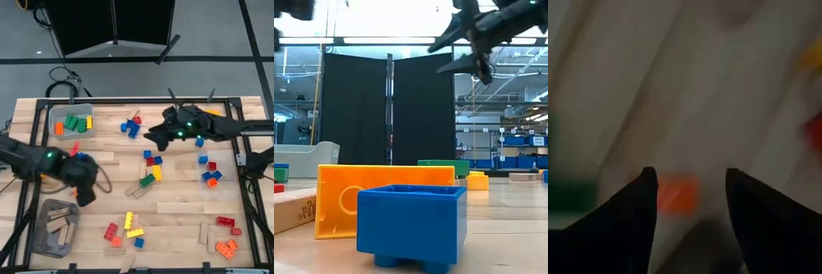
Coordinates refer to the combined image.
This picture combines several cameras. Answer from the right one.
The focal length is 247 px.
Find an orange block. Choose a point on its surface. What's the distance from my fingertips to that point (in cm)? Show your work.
Where the fingertips would meet: at (695, 182), depth: about 11.0 cm
Orange block: at (678, 193), depth: about 23.5 cm
Forward = object depth - fingertip depth = 23.5 - 11.0 = 12.5 cm
Right of the fingertips: about -0.4 cm
Down from the fingertips: about 3.3 cm
Total distance = sqrt(forward^2 + right^2 + down^2) = sqrt(12.5^2 + (-0.4)^2 + 3.3^2) = 12.9 cm
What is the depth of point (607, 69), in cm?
23.8
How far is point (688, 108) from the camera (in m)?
0.248
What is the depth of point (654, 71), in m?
0.242
